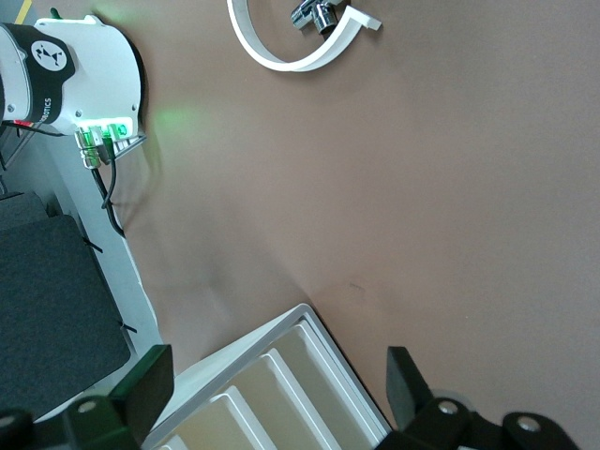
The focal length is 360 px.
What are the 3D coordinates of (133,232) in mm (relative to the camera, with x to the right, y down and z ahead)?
(-329, 6, 703)

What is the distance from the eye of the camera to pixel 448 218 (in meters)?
0.341

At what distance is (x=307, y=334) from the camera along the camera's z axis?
0.458 meters

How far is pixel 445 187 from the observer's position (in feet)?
1.094

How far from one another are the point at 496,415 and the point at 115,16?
71.9 centimetres

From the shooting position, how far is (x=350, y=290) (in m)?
0.434

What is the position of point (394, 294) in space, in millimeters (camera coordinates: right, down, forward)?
(101, 73, 401)

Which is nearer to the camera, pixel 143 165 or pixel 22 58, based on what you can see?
pixel 22 58

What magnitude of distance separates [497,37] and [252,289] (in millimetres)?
421

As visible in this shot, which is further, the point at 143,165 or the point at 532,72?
the point at 143,165

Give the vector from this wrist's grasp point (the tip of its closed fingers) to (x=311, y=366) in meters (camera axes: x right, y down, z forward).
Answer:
(0.021, 0.112, 0.297)

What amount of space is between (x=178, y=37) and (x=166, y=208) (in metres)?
0.265

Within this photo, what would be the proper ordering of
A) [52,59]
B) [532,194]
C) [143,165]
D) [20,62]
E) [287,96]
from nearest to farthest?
[532,194] < [287,96] < [20,62] < [52,59] < [143,165]

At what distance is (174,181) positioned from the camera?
57.5 cm

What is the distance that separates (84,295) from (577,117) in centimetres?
306.1

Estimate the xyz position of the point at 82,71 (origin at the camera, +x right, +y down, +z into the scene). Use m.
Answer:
(-0.297, -0.212, 0.486)

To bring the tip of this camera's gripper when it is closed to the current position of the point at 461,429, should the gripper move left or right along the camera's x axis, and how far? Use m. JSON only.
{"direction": "right", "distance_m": 0.053}

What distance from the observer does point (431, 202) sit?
34.5 centimetres

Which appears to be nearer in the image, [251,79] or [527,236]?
[527,236]

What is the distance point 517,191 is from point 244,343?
33.5 centimetres

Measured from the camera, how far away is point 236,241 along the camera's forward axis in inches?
20.88

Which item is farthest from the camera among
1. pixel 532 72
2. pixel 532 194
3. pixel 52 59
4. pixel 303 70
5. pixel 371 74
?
pixel 52 59

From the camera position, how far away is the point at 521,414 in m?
0.101

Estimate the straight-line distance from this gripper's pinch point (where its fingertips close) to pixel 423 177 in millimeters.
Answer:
244

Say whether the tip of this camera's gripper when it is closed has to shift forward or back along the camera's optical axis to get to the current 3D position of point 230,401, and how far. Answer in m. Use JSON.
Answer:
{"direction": "forward", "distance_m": 0.189}

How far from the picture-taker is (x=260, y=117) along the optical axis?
1.430 feet

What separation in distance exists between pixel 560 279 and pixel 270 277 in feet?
1.099
